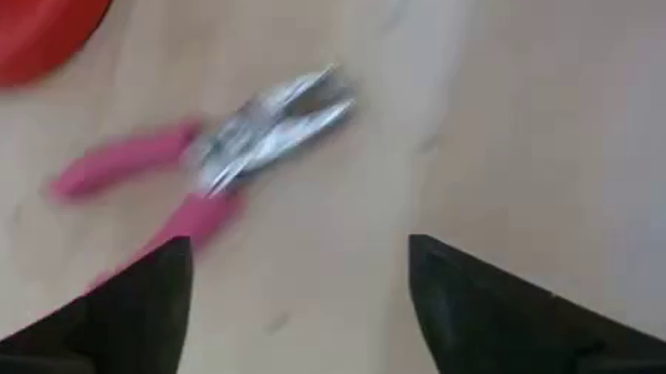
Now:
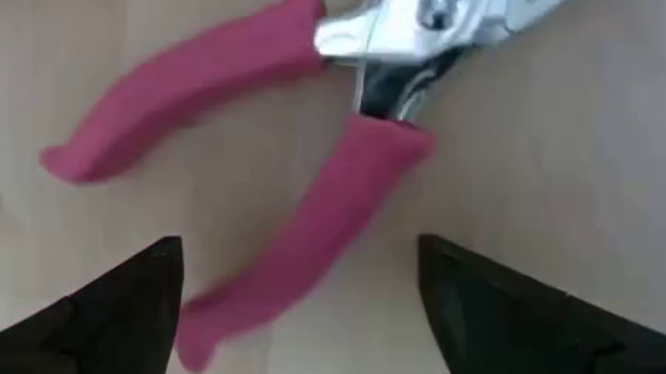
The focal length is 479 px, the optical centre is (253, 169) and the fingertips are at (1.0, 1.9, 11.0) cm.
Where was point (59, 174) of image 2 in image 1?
[46, 200]
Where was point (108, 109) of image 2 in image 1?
[75, 169]
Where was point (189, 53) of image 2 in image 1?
[119, 147]
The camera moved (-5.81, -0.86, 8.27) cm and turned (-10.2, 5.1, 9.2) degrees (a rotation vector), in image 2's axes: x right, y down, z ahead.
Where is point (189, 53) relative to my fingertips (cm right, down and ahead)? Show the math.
Same point in image 1: (119, 147)
Lens distortion: small
With the camera's turn undone = (119, 147) rotated by (10.2, -5.1, -9.2) degrees = (60, 85)
Parallax in x = 60 − 189 = -129 px
Pixels from centre = 60 − 253 = -193 px
Depth = (focal length × move right − pixels from centre × move ahead) ÷ parallax = (479 × (-5.81) − (-193) × 8.27) ÷ (-129) = (-2782.99 − (-1596.11)) ÷ (-129) = -1186.88 ÷ (-129) = 9.2 cm
Right of the camera = (x − centre x) × depth ÷ focal length = (189 − 253) × 9.2 ÷ 479 = -1.2 cm
Down from the camera = (y − centre y) × depth ÷ focal length = (53 − 169) × 9.2 ÷ 479 = -2.2 cm
From the fingertips = (right, down, depth) − fingertips = (-1.2, -2.2, 9.2) − (1.0, 1.9, 11.0) = (-2.2, -4.1, -1.8) cm
Between the fingers? no
